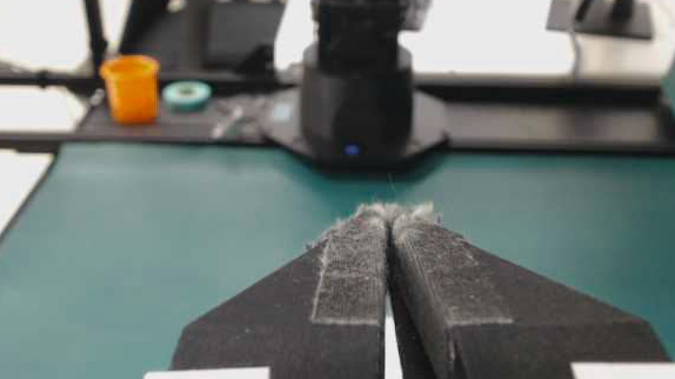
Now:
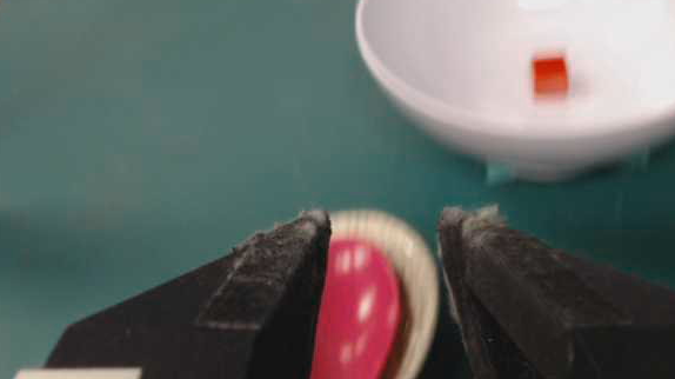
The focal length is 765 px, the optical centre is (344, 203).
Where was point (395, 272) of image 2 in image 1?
out of view
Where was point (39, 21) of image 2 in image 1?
[7, 307]
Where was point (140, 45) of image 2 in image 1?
[86, 349]
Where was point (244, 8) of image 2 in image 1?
[176, 333]
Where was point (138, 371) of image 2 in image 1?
on the gripper
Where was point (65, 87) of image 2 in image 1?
[17, 376]
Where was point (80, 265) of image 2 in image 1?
out of view
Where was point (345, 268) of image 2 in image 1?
out of view
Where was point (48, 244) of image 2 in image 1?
out of view
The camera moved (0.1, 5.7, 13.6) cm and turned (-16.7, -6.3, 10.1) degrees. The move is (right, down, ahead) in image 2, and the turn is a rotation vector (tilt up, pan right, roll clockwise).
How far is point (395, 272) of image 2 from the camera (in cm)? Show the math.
Match in image 1: out of view, so can't triangulate
Estimated depth ≈ 27.2 cm
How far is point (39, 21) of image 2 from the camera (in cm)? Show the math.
Match in image 1: (7, 307)
Lens distortion: small
With the camera's turn undone = (7, 307) rotated by (16.7, 6.3, -10.1) degrees = (108, 132)
Parallax in y = 132 - 21 = 111 px
Pixels from centre = 132 - 203 = -71 px
Depth = (focal length * move down - pixels from centre * move ahead) / parallax = (765 * 5.7 - (-71) * 13.6) / 111 = (4360.5 - (-965.6)) / 111 = 5326.1 / 111 = 48.0 cm
